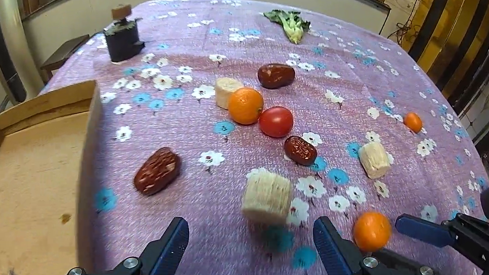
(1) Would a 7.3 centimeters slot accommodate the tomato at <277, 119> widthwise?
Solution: yes
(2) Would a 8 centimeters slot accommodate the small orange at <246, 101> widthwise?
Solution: yes
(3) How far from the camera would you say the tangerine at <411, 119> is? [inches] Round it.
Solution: Roughly 10 inches from the viewpoint.
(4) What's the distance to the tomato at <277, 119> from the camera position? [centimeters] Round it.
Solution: 19 centimeters or so.
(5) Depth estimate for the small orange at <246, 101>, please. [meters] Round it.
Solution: 0.19 meters, roughly.
